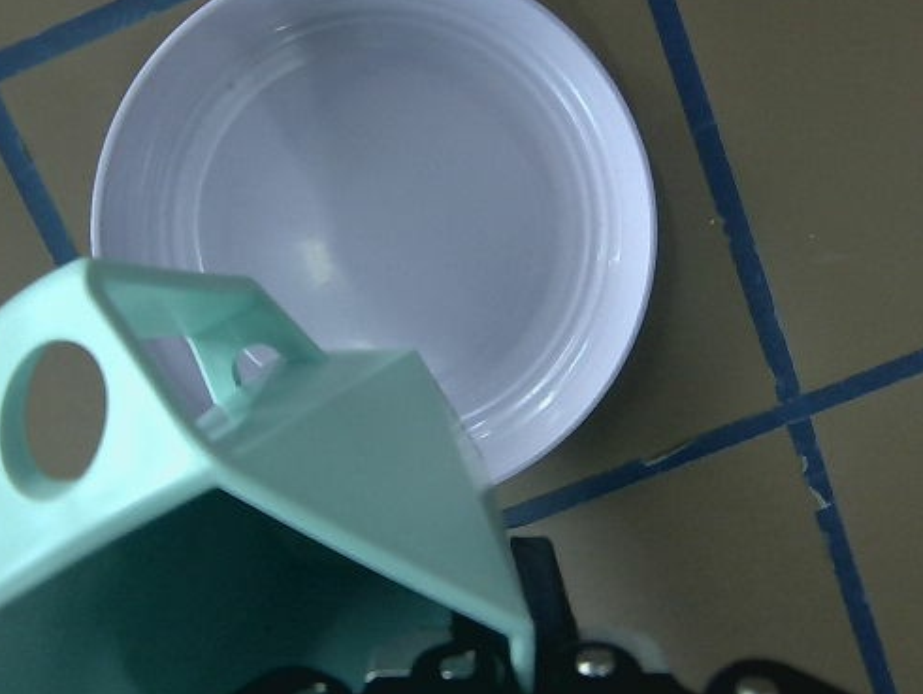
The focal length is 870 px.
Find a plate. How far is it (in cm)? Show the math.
Position in the image: (375, 134)
Endpoints: (164, 41), (643, 313)
Apparent size = √((643 - 164)² + (313 - 41)²) = 551 px
Real size ≈ 19.2 cm
Distance from the camera = focal length × real size / apparent size = 870 × 19.2 / 551 = 30.3 cm
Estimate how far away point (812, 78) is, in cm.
32.6
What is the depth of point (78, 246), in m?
0.334
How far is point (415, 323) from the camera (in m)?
0.341
